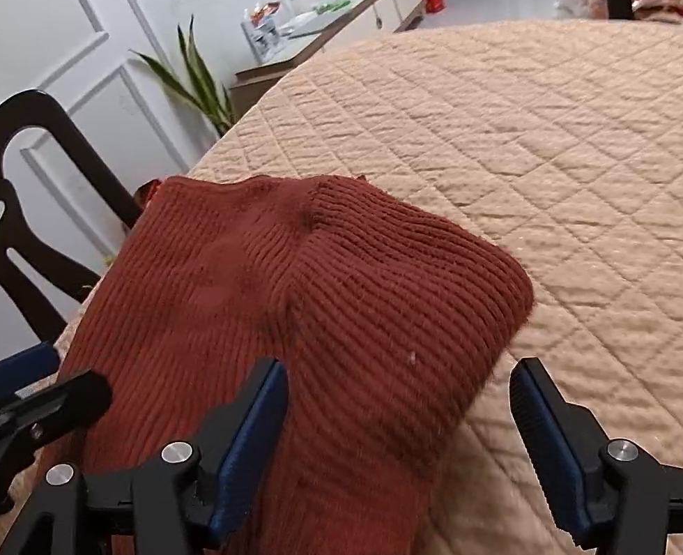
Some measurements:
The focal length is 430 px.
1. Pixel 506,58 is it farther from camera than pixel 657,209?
yep
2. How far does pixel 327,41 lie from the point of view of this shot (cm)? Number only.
157.9
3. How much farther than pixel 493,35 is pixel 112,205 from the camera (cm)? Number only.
20.1
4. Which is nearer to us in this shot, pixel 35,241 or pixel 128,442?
pixel 128,442
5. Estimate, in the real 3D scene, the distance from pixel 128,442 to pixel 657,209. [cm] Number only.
24.5
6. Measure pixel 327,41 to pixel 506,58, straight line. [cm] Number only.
151.2
